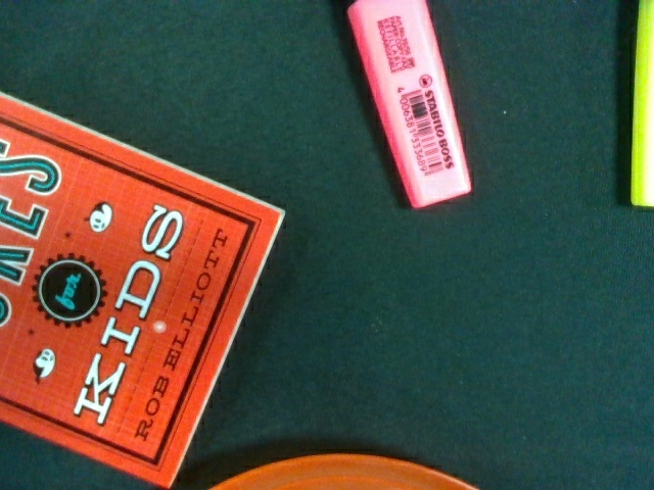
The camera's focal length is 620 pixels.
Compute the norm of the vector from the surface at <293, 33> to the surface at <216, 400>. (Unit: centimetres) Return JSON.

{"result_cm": 13.8}

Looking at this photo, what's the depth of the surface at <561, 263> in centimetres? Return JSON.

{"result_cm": 22.7}

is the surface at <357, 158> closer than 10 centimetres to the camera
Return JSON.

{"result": false}

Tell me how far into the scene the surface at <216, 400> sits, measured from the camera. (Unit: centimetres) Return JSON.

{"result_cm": 23.0}

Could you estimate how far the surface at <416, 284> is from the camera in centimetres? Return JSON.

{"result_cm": 22.8}

